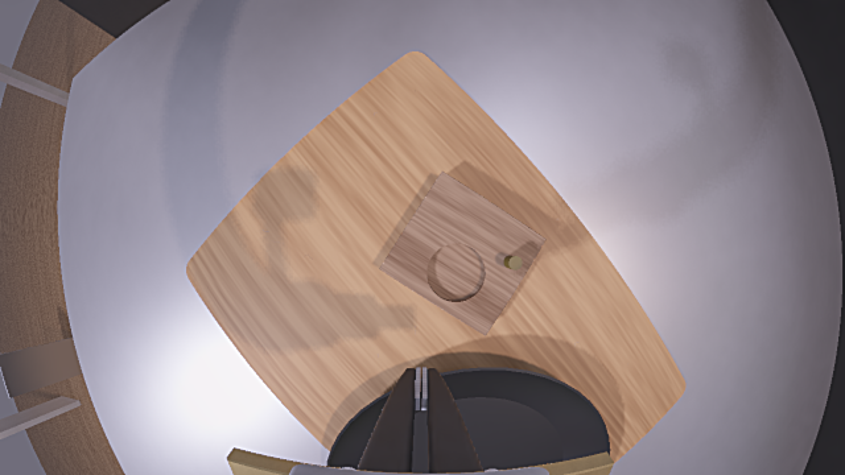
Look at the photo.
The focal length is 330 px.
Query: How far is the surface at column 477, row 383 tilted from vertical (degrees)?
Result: ~55 degrees.
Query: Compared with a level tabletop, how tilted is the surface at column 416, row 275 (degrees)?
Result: ~0 degrees.
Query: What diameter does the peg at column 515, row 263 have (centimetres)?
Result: ~0.8 cm.
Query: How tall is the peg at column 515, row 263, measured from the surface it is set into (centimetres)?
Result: ~1.5 cm.
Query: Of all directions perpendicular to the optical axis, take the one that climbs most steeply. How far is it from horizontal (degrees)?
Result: ~2 degrees.
